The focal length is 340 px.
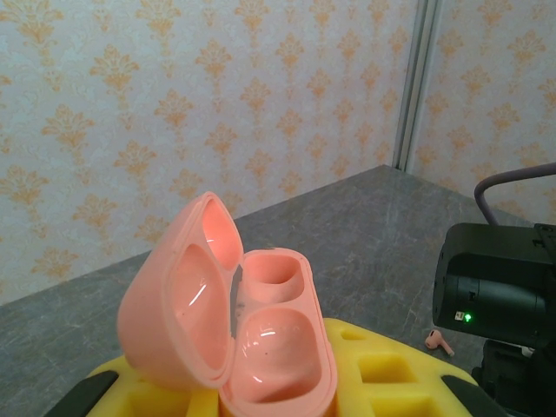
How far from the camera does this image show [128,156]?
49.4cm

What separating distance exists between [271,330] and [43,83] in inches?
18.19

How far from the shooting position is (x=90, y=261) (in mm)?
523

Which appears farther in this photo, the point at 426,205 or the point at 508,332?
the point at 426,205

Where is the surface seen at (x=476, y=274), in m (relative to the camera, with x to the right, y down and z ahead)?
(0.120, 0.039, 0.201)

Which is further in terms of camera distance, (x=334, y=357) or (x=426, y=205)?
(x=426, y=205)

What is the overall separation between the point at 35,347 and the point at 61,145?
25.2 cm

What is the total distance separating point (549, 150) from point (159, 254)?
0.777 meters

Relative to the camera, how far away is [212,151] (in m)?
0.571

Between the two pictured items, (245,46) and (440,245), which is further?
(440,245)

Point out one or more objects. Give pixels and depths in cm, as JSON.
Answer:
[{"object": "salmon-pink pebble-shaped plastic charging case", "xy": [252, 347], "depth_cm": 7.0}]

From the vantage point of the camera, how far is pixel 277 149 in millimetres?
650

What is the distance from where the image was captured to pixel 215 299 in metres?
0.072

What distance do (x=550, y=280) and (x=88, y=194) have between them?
51.4 cm

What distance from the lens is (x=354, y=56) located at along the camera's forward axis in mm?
667

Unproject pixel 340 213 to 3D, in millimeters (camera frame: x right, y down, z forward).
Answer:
(131, 8, 666)

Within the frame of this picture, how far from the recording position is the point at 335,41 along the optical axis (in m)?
0.625

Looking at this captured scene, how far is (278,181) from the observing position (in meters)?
0.684
